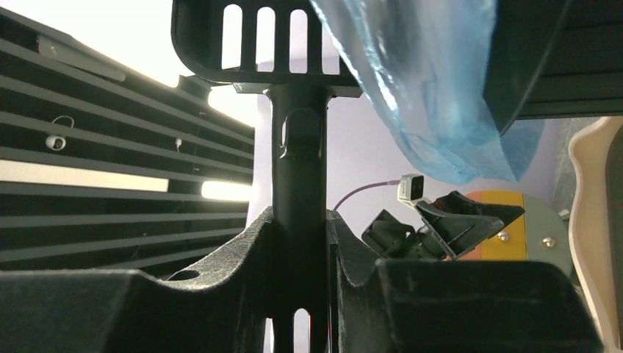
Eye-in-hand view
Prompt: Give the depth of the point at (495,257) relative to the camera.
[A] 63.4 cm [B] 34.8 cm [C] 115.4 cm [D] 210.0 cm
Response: A

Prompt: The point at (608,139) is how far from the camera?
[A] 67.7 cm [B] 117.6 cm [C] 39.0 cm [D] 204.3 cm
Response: C

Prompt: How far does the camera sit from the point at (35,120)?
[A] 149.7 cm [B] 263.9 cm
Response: A

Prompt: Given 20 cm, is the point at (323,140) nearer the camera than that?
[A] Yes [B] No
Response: A

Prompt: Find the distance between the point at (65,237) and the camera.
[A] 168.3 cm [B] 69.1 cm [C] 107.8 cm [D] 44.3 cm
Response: A

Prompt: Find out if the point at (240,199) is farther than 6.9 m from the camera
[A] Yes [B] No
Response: B

